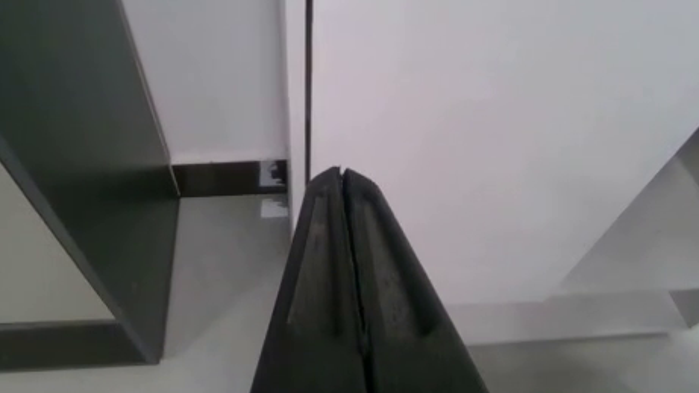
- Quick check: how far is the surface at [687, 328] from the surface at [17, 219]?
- 62.6cm.
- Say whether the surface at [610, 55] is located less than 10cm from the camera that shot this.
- No.
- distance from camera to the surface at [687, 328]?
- 54.8cm.
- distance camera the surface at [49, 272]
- 33.3cm.
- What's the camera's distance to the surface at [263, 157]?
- 55.8cm.
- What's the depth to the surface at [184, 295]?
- 53.1cm.
